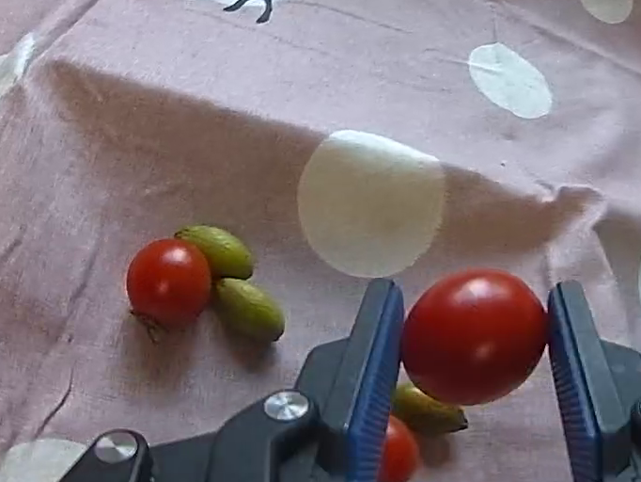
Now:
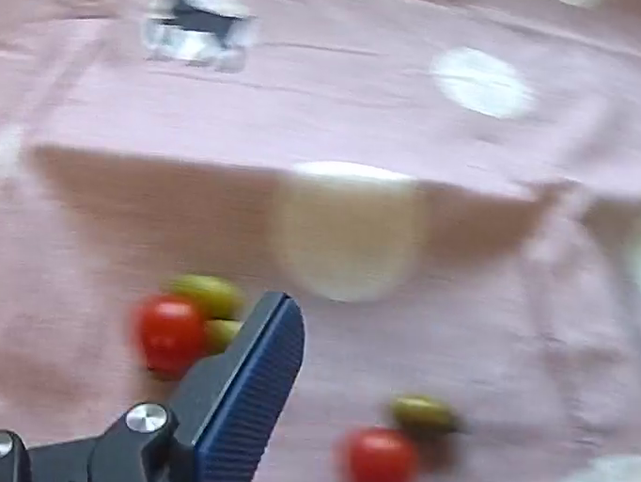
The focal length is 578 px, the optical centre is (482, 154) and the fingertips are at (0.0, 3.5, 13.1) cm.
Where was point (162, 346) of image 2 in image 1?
[165, 296]
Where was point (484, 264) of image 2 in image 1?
[497, 259]
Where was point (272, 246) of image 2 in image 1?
[286, 207]
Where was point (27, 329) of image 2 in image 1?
[16, 256]
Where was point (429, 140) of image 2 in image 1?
[454, 127]
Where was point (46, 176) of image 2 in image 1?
[60, 96]
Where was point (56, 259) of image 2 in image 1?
[58, 185]
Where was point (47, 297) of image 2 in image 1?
[42, 225]
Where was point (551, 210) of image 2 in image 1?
[568, 216]
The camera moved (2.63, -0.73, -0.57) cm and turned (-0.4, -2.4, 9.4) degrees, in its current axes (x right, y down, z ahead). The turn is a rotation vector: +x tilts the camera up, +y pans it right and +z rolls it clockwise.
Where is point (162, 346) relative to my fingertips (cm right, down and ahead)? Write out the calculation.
Match in image 1: (165, 296)
Lens distortion: too large to triangulate
Estimated depth ≈ 17.8 cm
Right of the camera ≈ -11.6 cm
Down from the camera ≈ 7.0 cm
Offset = (right, down, depth) - fingertips = (-11.6, 7.0, 17.8) - (0.0, 3.5, 13.1) = (-11.6, 3.5, 4.7) cm
Would closing now pinch that exact spot? no
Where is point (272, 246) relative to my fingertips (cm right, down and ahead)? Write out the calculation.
Match in image 1: (286, 207)
Lens distortion: too large to triangulate
Estimated depth ≈ 23.9 cm
Right of the camera ≈ -9.2 cm
Down from the camera ≈ 4.0 cm
Offset = (right, down, depth) - fingertips = (-9.2, 4.0, 23.9) - (0.0, 3.5, 13.1) = (-9.2, 0.5, 10.8) cm
Would closing now pinch that exact spot? no
